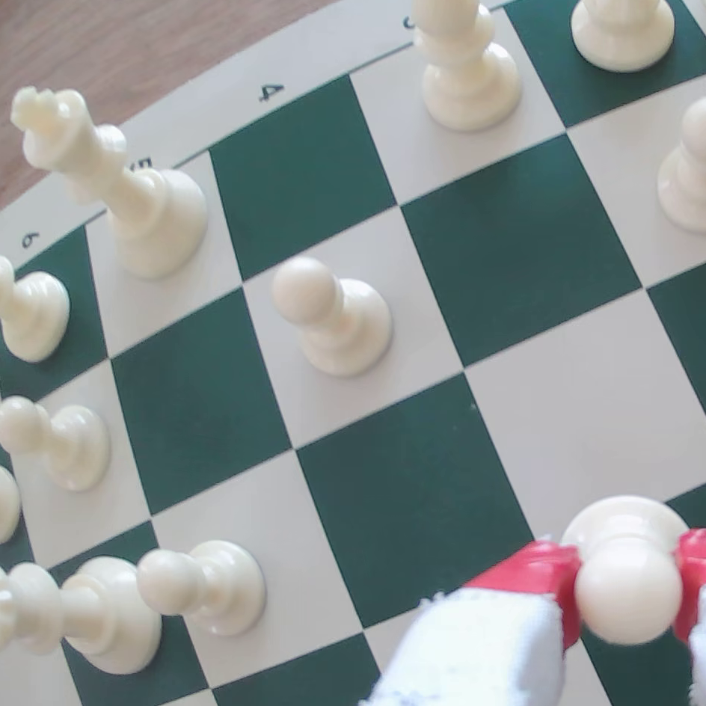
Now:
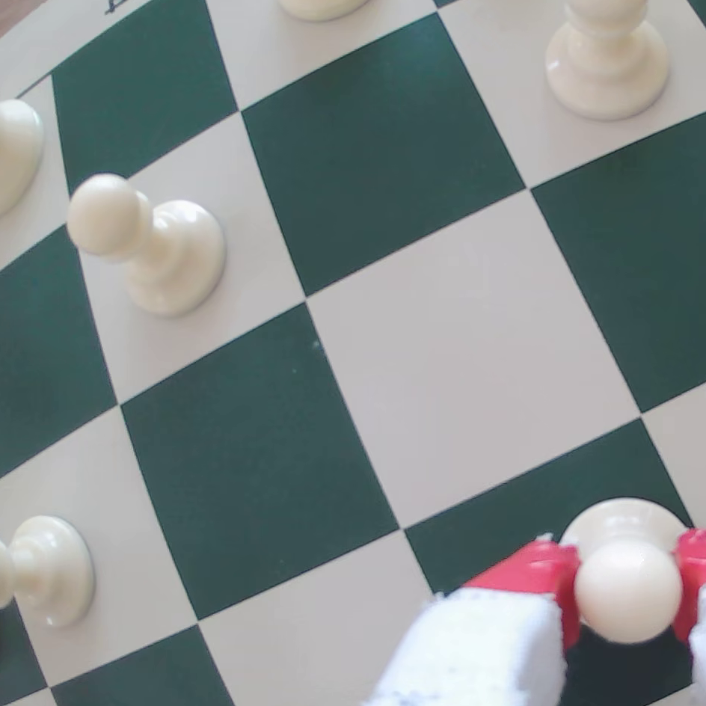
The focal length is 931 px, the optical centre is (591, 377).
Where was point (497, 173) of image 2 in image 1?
[619, 274]
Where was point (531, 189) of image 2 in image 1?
[646, 289]
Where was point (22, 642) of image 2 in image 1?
[184, 649]
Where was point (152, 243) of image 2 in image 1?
[340, 317]
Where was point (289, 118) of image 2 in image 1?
[444, 215]
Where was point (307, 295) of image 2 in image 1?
[464, 366]
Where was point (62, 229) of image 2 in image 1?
[235, 295]
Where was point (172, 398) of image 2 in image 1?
[344, 446]
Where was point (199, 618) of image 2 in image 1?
[364, 627]
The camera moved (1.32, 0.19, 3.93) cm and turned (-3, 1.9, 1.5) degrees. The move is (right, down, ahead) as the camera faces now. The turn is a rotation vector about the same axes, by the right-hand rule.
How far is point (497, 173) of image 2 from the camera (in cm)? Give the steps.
In image 1: (619, 274)
Lens distortion: small
Corrected for the turn = (619, 274) rotated by (3, -1.9, -1.5) degrees = (585, 224)
Disparity in x = 585 − 497 = 88 px
Pixels from centre = 585 − 591 = -6 px
Depth = (focal length × move right − pixels from centre × move ahead) ÷ disparity = (931 × 1.32 − (-6) × 3.93) ÷ 88 = (1228.92 − (-23.58)) ÷ 88 = 1252.5 ÷ 88 = 14.2 cm
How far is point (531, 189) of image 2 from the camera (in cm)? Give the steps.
In image 1: (646, 289)
Lens distortion: small
Corrected for the turn = (646, 289) rotated by (3, -1.9, -1.5) degrees = (612, 239)
Disparity in x = 612 − 531 = 81 px
Pixels from centre = 612 − 591 = 21 px
Depth = (focal length × move right − pixels from centre × move ahead) ÷ disparity = (931 × 1.32 − 21 × 3.93) ÷ 81 = (1228.92 − 82.53) ÷ 81 = 1146.39 ÷ 81 = 14.2 cm
